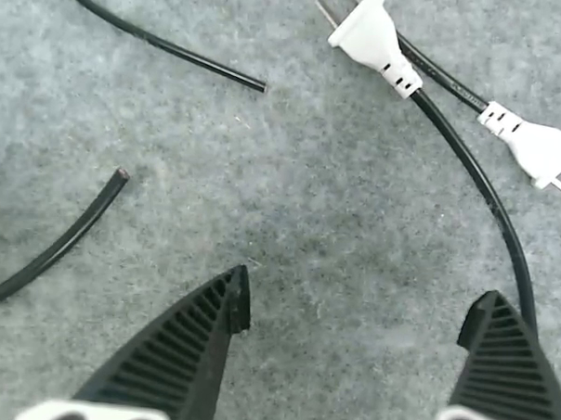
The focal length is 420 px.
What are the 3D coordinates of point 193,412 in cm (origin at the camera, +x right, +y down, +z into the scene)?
(-1.7, 3.9, 8.1)

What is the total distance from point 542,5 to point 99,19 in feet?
0.634

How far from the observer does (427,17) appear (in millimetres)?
182

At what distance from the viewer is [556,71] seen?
185mm

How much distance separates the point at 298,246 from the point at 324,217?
0.015 meters

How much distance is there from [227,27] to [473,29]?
0.107m

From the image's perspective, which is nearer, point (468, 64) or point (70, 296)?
point (70, 296)

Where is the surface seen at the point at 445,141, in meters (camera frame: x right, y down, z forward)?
(0.067, -0.028, 0.171)

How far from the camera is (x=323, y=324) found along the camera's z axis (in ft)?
0.490

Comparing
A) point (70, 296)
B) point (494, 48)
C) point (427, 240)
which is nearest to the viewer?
point (70, 296)

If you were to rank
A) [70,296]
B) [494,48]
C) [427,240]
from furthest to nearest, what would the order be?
1. [494,48]
2. [427,240]
3. [70,296]

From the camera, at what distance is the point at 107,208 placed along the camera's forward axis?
0.485 ft

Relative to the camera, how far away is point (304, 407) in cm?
14.3

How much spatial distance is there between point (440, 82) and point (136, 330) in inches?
6.00

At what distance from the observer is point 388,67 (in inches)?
6.53

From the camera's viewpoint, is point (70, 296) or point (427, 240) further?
point (427, 240)

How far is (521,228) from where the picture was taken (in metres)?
0.167

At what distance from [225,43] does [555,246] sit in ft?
0.509

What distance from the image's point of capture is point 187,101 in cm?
16.0

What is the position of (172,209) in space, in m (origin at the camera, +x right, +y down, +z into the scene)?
(-0.039, 0.000, 0.151)

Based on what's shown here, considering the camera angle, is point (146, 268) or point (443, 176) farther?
point (443, 176)

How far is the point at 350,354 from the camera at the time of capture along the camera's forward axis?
149mm

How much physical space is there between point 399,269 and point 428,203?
0.095 feet
